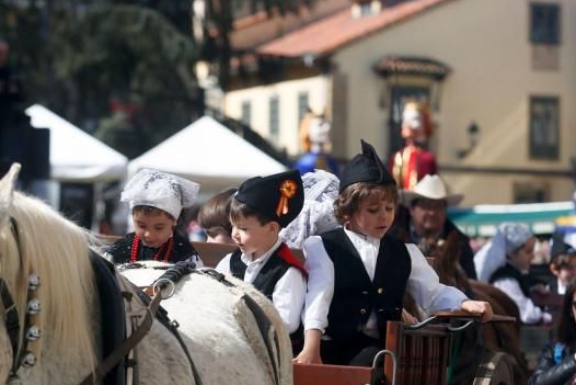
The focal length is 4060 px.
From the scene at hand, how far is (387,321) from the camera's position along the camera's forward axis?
14.7 meters

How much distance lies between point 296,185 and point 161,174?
0.52 m

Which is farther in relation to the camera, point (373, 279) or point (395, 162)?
point (395, 162)

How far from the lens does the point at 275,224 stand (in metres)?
14.4

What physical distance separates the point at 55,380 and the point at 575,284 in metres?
7.66

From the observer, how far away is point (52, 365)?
34.2ft

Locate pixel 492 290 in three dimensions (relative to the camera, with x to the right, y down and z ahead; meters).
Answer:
(1.04, 0.50, 20.72)

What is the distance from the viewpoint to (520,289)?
26702mm

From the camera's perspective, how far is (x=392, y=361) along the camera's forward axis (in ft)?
44.6

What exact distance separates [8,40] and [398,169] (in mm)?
53338

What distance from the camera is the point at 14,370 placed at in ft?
33.6

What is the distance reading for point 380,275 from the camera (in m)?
14.9

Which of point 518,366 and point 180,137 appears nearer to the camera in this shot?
point 518,366

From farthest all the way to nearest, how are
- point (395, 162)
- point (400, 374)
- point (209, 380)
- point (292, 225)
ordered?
1. point (395, 162)
2. point (292, 225)
3. point (400, 374)
4. point (209, 380)

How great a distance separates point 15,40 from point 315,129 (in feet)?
167

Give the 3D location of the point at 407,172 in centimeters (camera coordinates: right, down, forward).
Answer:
(77, -13, 2610)

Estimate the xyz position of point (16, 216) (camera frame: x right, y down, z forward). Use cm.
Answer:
(-68, 6, 1024)

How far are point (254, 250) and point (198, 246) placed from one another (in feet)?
4.90

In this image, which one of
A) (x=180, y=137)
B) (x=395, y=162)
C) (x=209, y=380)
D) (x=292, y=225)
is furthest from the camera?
(x=180, y=137)

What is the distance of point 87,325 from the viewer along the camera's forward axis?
34.9 ft

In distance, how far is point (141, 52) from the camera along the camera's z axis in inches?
3137

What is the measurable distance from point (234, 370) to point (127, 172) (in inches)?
995

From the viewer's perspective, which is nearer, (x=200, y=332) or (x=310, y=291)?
(x=200, y=332)
